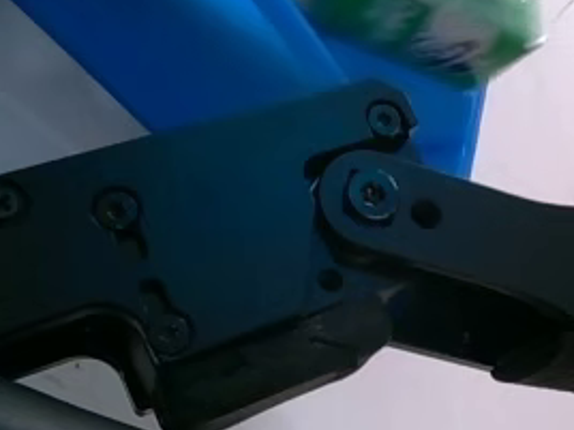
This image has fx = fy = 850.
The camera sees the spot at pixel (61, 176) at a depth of 78 millimeters.
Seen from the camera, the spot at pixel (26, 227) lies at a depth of 75 millimeters.
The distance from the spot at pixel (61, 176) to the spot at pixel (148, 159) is 8 millimeters.
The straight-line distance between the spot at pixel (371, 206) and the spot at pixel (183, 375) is 23 millimeters.
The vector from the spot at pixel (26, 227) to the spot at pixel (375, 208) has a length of 30 millimeters.
